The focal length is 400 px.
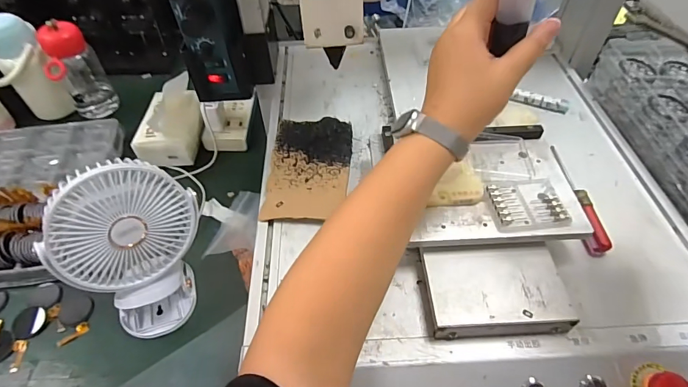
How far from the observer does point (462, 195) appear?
1.276ft

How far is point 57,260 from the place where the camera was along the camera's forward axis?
0.419 meters

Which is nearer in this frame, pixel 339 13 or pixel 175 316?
pixel 339 13

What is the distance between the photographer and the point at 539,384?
0.334m

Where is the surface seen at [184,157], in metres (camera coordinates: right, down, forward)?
(-0.272, -0.062, 0.678)

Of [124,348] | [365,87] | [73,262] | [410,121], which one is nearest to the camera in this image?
[410,121]

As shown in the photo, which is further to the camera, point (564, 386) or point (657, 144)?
point (657, 144)

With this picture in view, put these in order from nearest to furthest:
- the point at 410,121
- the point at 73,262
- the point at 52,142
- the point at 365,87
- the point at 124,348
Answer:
the point at 410,121 → the point at 73,262 → the point at 124,348 → the point at 365,87 → the point at 52,142

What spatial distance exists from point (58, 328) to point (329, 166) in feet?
1.344

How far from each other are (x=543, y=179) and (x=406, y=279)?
6.92 inches

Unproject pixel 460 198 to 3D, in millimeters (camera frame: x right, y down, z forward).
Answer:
(114, 5, 389)

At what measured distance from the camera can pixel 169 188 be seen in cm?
46.4

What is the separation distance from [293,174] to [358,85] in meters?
0.208

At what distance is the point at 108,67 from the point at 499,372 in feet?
2.918

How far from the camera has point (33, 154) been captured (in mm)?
700

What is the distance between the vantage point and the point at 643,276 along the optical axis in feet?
1.246

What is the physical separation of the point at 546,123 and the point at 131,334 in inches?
23.79

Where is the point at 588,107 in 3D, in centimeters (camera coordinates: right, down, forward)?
(34.0, -11.9, 55.3)

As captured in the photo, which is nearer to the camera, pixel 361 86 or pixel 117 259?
pixel 117 259

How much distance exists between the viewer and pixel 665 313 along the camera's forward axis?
0.358 metres

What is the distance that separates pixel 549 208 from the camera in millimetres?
384

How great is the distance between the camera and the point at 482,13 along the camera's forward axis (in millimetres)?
301

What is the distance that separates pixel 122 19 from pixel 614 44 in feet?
2.906
